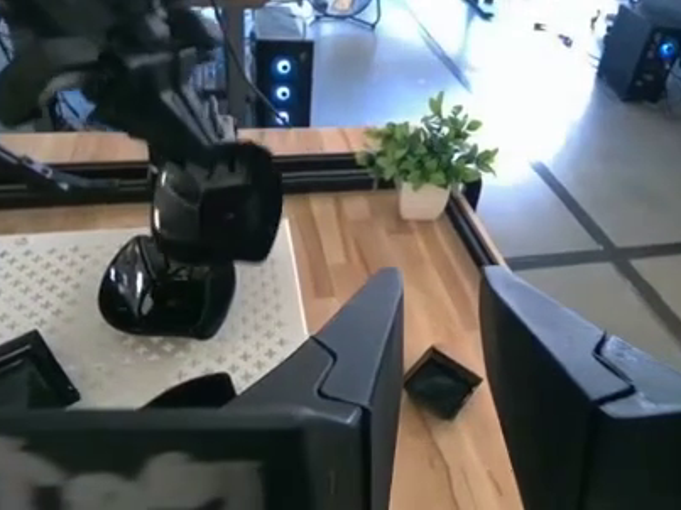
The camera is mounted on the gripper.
### How far must the end effector move forward until its tips are level with the black plate seen at (x=10, y=377)? Answer in cm. Return JSON.
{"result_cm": 16.0}

### The gripper must shift which way to line up with the black plate seen at (x=10, y=377), left or right? Return JSON.
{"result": "left"}

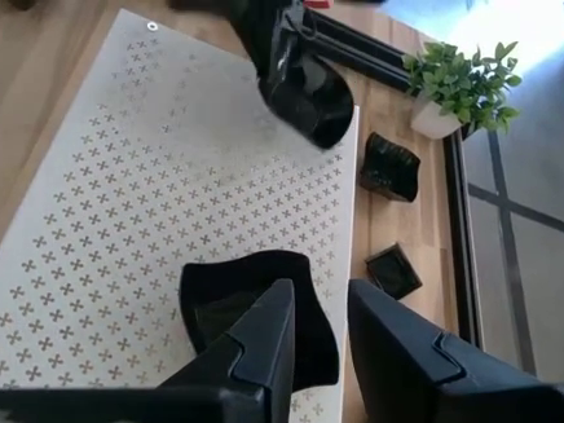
### How far must the end effector move forward until its tips are level with the wavy black dish seen at (x=224, y=285)? Answer in cm. Return JSON.
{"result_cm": 13.1}

### The gripper must shift which way to line up with the wavy black dish seen at (x=224, y=285), left or right? Return JSON.
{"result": "left"}

